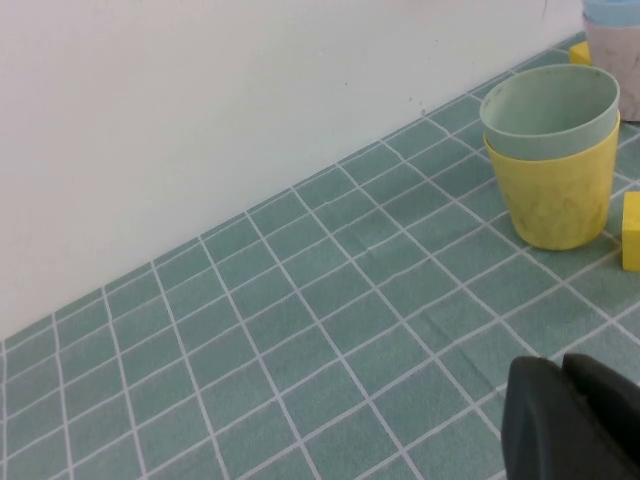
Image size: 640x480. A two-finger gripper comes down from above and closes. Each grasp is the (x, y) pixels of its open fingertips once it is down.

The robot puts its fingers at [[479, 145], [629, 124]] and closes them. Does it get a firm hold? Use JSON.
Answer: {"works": true}

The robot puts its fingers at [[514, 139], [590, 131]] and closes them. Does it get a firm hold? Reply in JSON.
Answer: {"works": false, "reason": "misses"}

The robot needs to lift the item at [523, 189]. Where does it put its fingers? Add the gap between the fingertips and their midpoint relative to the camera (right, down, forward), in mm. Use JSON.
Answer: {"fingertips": [[479, 148], [629, 124]], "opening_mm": 90, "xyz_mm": [147, -71, 393]}

